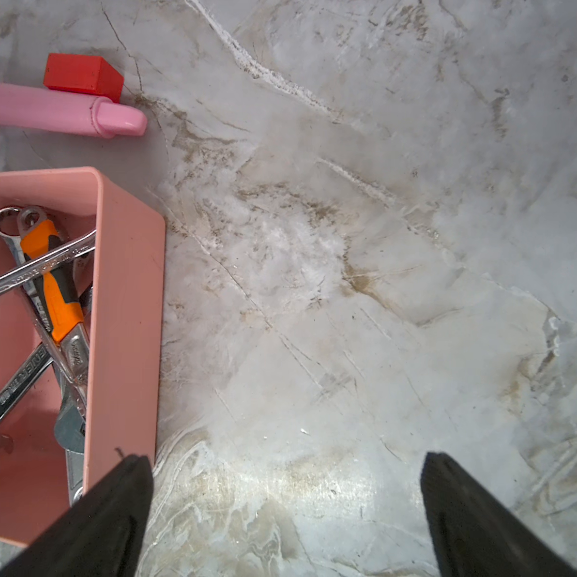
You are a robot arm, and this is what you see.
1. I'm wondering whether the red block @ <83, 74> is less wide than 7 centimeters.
yes
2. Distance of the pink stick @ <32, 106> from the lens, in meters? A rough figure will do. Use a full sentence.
The estimated depth of the pink stick @ <32, 106> from the camera is 0.29 meters.
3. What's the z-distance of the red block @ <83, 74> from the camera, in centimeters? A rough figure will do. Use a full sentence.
From the lens, the red block @ <83, 74> is about 28 centimeters away.
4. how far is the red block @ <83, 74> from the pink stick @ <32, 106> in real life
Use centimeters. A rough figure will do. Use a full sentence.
The direct distance between the pink stick @ <32, 106> and the red block @ <83, 74> works out to 5 centimeters.
